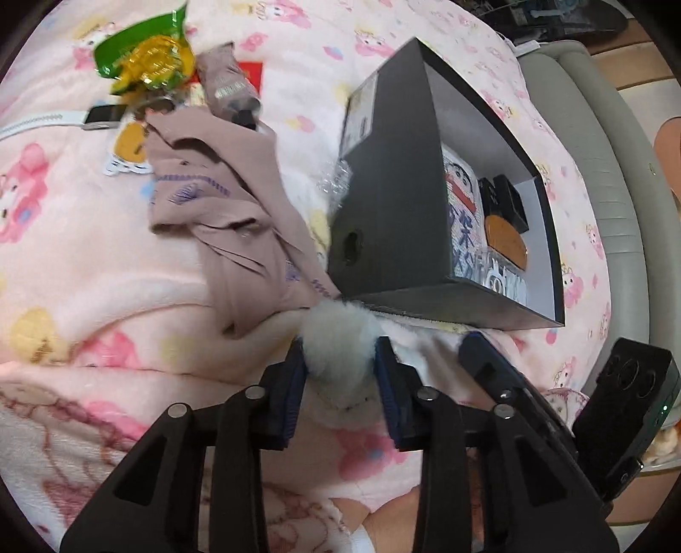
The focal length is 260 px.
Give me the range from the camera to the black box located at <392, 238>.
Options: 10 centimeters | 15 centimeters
15 centimeters
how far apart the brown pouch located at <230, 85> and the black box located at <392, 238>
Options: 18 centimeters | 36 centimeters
18 centimeters
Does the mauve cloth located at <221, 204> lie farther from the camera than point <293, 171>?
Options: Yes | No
No
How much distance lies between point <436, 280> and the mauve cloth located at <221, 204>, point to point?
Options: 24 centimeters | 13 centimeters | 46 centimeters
13 centimeters
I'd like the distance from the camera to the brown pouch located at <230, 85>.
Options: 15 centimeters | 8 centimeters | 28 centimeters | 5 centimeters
15 centimeters
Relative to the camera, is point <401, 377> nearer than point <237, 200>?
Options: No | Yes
Yes
